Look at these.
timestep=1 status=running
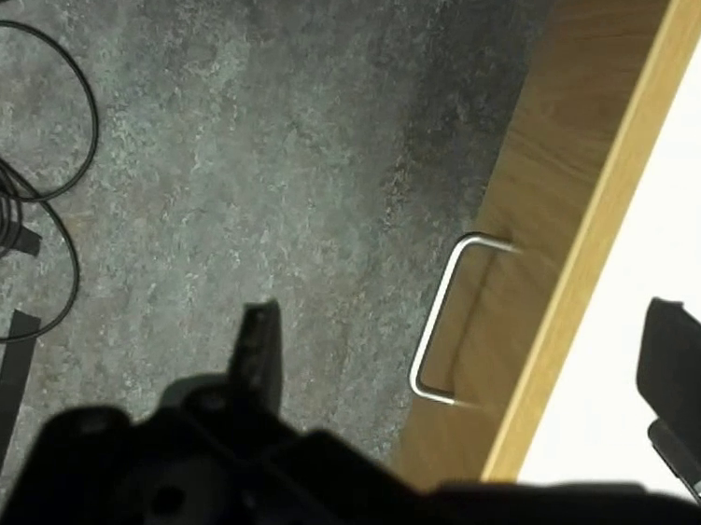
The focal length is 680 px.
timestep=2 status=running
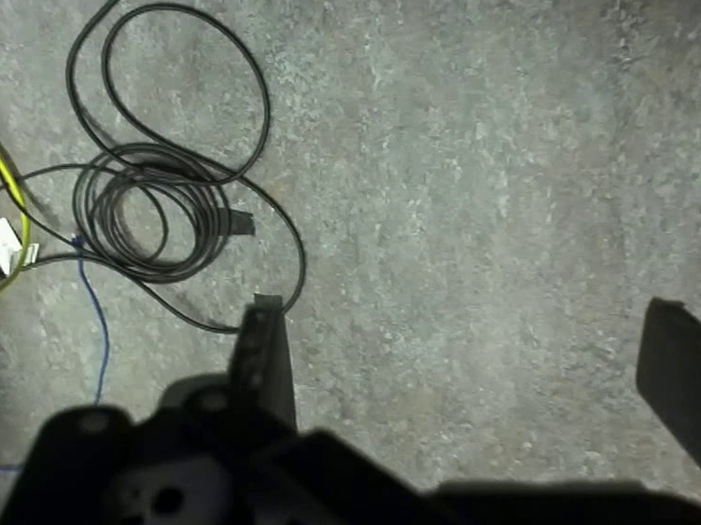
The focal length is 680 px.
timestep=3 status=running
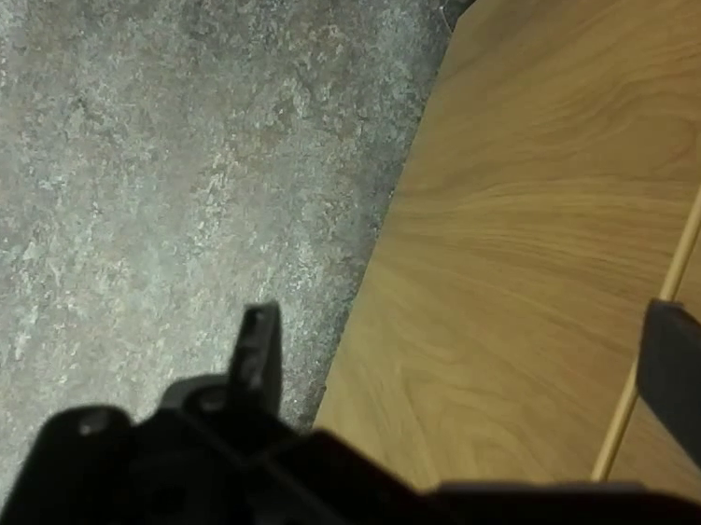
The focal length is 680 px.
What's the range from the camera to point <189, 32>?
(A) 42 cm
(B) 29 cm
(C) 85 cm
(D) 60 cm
(C) 85 cm

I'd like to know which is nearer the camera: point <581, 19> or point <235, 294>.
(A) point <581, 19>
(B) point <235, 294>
(A) point <581, 19>

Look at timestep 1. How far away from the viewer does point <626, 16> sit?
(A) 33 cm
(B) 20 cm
(A) 33 cm

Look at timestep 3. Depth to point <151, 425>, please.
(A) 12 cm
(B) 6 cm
(A) 12 cm

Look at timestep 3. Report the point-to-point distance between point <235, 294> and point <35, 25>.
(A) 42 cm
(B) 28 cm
(A) 42 cm

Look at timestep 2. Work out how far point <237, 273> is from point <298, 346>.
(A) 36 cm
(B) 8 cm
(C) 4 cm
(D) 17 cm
(D) 17 cm

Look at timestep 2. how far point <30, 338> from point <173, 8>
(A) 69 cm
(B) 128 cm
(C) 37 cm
(A) 69 cm

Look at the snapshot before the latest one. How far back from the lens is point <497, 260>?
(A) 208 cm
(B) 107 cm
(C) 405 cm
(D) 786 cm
(B) 107 cm

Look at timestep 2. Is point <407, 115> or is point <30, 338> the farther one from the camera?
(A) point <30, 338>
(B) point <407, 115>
(A) point <30, 338>

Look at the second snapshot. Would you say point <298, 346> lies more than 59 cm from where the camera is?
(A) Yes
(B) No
(A) Yes

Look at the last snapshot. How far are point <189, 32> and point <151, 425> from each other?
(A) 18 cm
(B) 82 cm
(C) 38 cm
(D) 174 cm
(B) 82 cm

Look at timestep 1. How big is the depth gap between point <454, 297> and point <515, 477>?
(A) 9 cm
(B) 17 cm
(A) 9 cm

